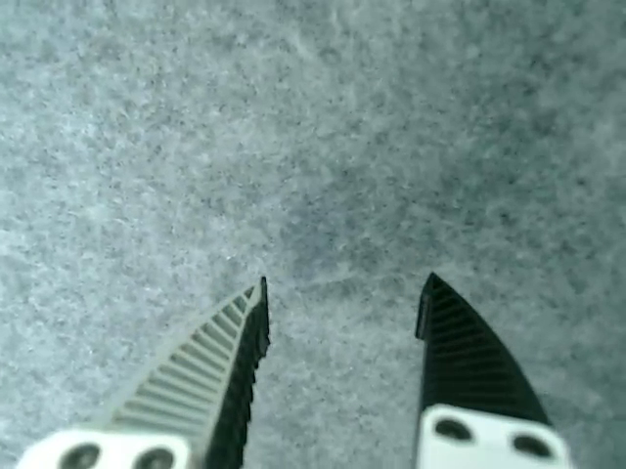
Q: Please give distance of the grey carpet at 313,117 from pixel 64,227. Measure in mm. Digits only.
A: 86
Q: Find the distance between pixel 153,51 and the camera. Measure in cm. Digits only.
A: 12.5
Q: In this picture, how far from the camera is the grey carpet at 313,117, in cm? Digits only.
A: 13.0
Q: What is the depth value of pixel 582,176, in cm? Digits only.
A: 13.4
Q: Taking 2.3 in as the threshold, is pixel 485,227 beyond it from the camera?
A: yes
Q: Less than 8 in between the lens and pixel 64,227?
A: yes
